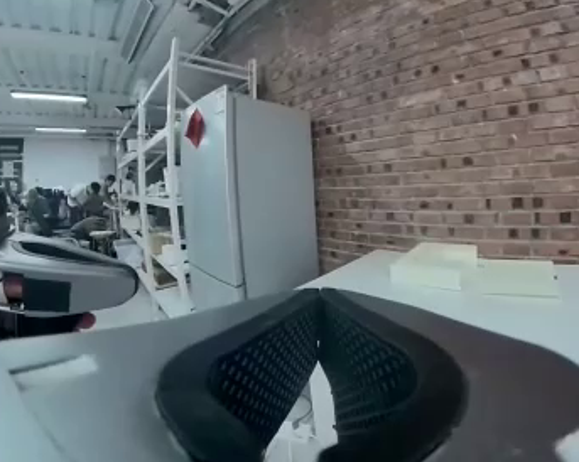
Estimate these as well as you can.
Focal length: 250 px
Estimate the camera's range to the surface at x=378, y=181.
1.156 m.
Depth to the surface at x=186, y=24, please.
1.725 m.
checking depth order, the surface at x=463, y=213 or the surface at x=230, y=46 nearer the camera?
The surface at x=463, y=213.
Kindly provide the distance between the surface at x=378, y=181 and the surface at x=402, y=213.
0.193 m.
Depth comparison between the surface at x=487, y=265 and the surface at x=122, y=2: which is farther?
The surface at x=122, y=2.
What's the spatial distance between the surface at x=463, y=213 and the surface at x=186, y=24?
2.531 m.
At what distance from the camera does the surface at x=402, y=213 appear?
1.100 m.
